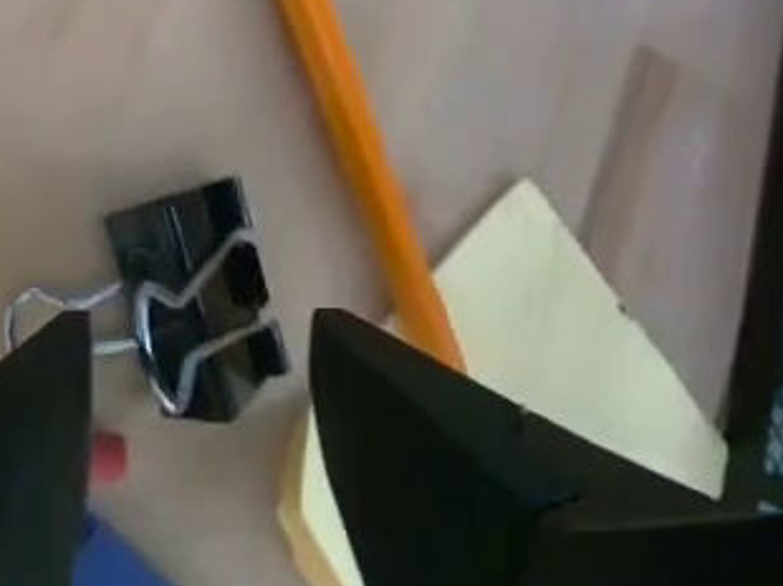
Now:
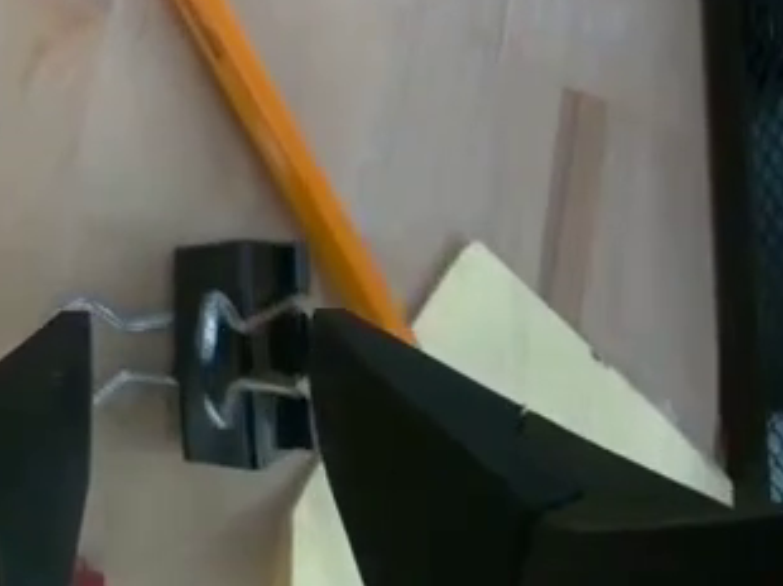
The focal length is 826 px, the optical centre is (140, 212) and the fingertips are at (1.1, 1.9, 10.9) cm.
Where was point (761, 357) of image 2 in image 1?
out of view
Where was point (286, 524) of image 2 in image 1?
[302, 424]
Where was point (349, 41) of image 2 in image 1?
out of view
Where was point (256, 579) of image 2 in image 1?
[268, 465]
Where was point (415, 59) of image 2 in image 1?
out of view
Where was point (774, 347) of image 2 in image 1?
out of view
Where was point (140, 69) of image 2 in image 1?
out of view
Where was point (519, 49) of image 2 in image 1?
out of view
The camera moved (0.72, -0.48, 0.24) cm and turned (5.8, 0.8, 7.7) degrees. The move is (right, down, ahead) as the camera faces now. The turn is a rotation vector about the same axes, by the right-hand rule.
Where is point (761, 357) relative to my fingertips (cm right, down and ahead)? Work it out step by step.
In image 1: out of view, so can't triangulate
Estimated depth ~ 15.0 cm
Right of the camera = (x - centre x) * depth / focal length = (761 - 140) * 15.0 / 826 = 11.3 cm
Down from the camera = (y - centre y) * depth / focal length = (357 - 212) * 15.0 / 826 = 2.6 cm
From the fingertips = (right, down, depth) - fingertips = (11.3, 2.6, 15.0) - (1.1, 1.9, 10.9) = (10.2, 0.7, 4.1) cm
Would the fingertips close on that exact spot? no
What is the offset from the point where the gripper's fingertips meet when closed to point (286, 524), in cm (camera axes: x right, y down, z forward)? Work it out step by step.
In image 1: (302, 424)
Lens distortion: small
Corrected for the turn = (302, 424) rotated by (-5.8, -0.8, -7.7) degrees = (328, 491)
Disparity in x = 328 - 286 = 42 px
Pixels from centre = 328 - 140 = 188 px
Depth = (focal length * move right - pixels from centre * move ahead) / disparity = (826 * 0.72 - 188 * 0.24) / 42 = (594.72 - 45.12) / 42 = 549.6 / 42 = 13.1 cm
Right of the camera = (x - centre x) * depth / focal length = (286 - 140) * 13.1 / 826 = 2.3 cm
Down from the camera = (y - centre y) * depth / focal length = (524 - 212) * 13.1 / 826 = 4.9 cm
From the fingertips = (right, down, depth) - fingertips = (2.3, 4.9, 13.1) - (1.1, 1.9, 10.9) = (1.2, 3.0, 2.2) cm
Would the fingertips close on that exact spot? no
